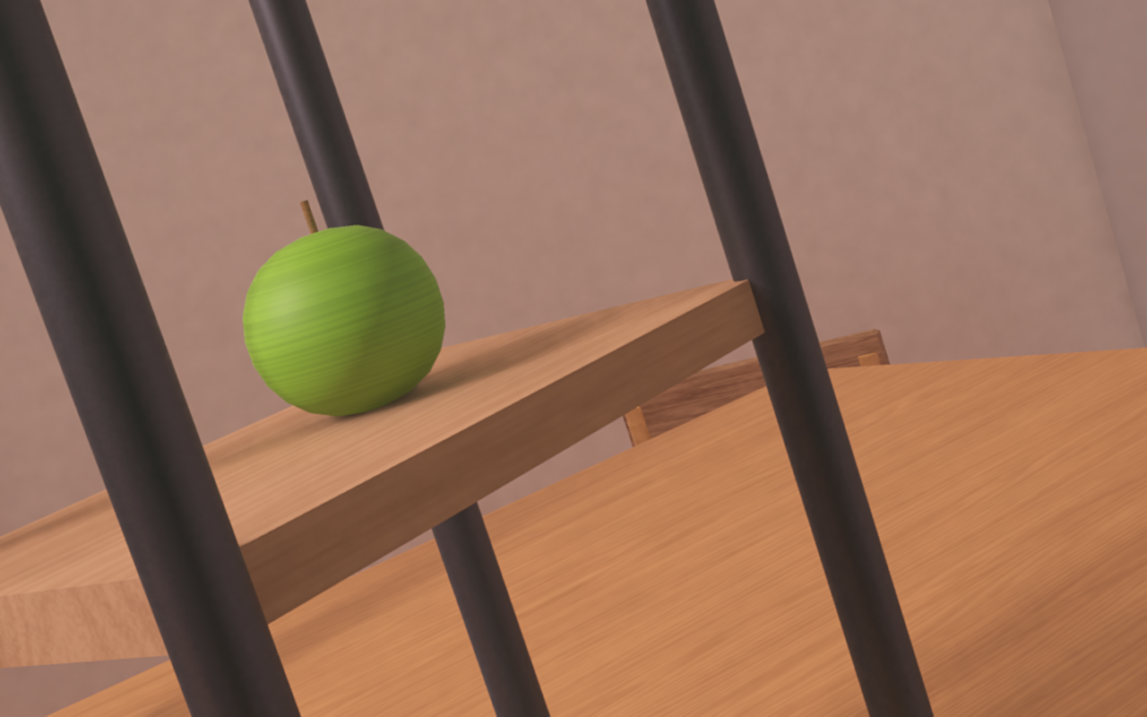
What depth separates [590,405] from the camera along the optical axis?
1.402 ft

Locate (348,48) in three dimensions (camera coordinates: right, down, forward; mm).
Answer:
(-526, -722, 3674)

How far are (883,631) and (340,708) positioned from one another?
56.6cm

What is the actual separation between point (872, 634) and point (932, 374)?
3.013ft

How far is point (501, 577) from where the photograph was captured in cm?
62.2

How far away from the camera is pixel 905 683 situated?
51.5cm

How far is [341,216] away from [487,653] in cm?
18.0

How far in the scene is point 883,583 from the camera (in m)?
0.512

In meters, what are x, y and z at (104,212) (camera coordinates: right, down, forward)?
(-0.091, -0.028, 0.306)

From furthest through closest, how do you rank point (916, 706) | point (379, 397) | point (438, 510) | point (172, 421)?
point (916, 706) > point (379, 397) > point (438, 510) > point (172, 421)

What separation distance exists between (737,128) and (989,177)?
3885 mm

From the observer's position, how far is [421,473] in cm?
37.4

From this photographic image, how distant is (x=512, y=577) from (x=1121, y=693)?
582mm

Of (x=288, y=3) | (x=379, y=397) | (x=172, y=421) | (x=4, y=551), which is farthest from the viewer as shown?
(x=288, y=3)

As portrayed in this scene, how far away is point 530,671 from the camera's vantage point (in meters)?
0.625

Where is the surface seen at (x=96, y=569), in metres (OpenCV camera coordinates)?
(-0.109, 0.048, 0.360)

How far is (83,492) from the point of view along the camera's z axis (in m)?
3.525

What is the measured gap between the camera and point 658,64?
3.910 metres

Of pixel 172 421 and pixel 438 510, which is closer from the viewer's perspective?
pixel 172 421

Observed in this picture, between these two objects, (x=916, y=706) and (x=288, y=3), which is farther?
(x=288, y=3)

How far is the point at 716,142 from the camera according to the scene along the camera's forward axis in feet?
1.611

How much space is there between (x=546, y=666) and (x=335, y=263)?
21.36 inches
